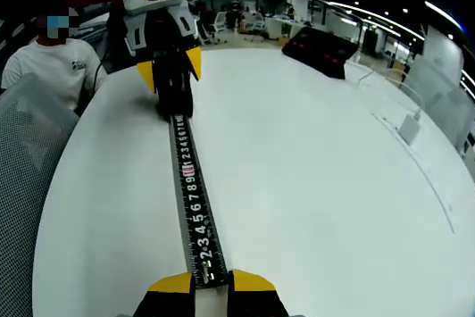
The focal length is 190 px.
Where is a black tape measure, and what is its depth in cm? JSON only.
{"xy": [203, 248], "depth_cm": 12.9}
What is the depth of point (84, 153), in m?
0.230
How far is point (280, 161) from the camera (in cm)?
18.6
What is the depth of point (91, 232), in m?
0.153
